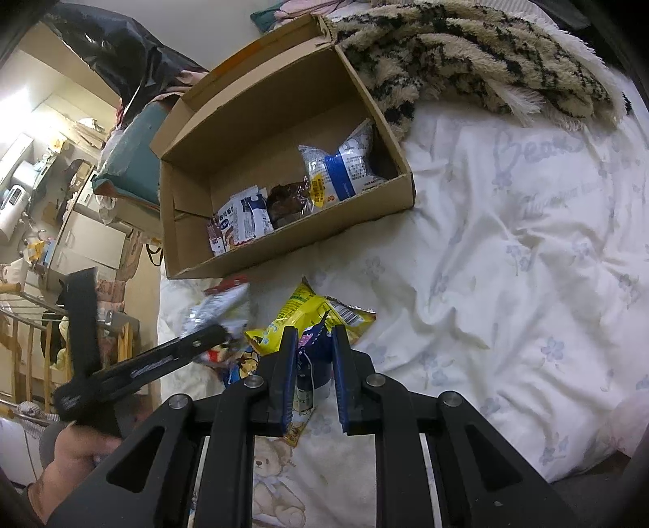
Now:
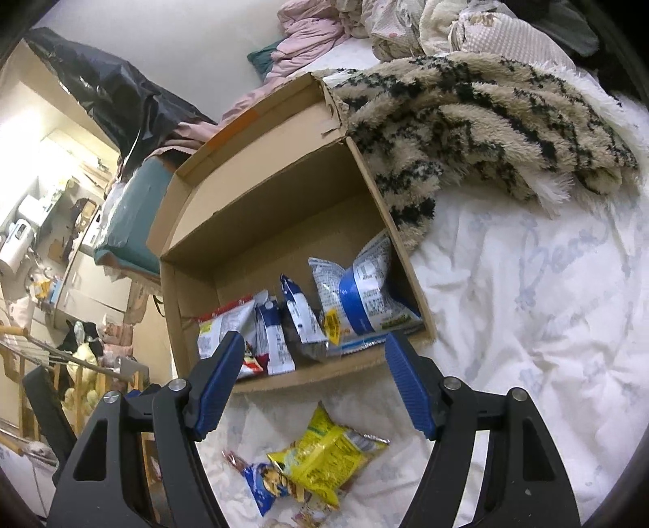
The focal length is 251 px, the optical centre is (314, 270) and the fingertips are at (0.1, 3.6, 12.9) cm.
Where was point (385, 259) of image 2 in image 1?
[367, 137]
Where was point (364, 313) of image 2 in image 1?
[347, 177]
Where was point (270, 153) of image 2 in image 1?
[271, 66]
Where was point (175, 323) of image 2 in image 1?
[168, 214]
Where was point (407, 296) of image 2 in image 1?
[387, 173]
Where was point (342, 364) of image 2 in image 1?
[325, 214]
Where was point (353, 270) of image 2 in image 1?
[338, 147]
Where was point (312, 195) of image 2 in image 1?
[305, 97]
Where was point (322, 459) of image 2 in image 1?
[303, 323]
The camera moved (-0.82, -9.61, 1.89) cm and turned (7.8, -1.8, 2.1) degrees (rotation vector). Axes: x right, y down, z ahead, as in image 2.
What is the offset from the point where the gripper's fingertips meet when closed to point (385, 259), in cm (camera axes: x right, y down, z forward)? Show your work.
Same point in image 1: (367, 137)
Lens distortion: too large to triangulate
Estimated depth ≈ 22.4 cm
Right of the camera ≈ 6.5 cm
Down from the camera ≈ -1.0 cm
From the fingertips = (right, down, depth) − fingertips = (6.5, -1.0, 22.4) − (0.1, 3.6, 12.9) = (6.4, -4.6, 9.5) cm
Is that point where the fingertips would close? no
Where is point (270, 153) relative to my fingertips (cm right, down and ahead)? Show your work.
Same point in image 1: (271, 66)
Lens distortion: too large to triangulate
Estimated depth ≈ 26.0 cm
Right of the camera ≈ -5.0 cm
Down from the camera ≈ -13.3 cm
From the fingertips = (right, down, depth) − fingertips = (-5.0, -13.3, 26.0) − (0.1, 3.6, 12.9) = (-5.1, -16.9, 13.1) cm
Is that point where the fingertips would close? no
